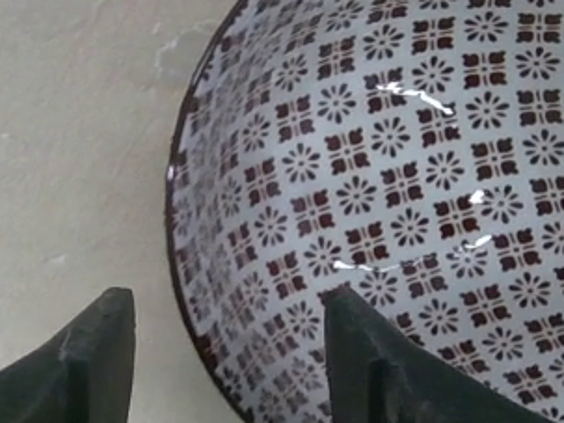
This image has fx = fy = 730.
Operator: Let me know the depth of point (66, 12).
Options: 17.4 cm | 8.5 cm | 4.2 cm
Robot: 17.4 cm
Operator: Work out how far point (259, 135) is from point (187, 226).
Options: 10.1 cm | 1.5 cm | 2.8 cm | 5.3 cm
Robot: 5.3 cm
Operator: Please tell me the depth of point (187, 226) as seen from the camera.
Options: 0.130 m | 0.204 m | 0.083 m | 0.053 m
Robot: 0.130 m
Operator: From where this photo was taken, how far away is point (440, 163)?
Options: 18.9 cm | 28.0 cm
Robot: 18.9 cm
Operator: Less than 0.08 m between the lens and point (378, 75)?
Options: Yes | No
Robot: No
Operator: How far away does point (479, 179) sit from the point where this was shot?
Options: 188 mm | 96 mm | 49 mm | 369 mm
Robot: 188 mm
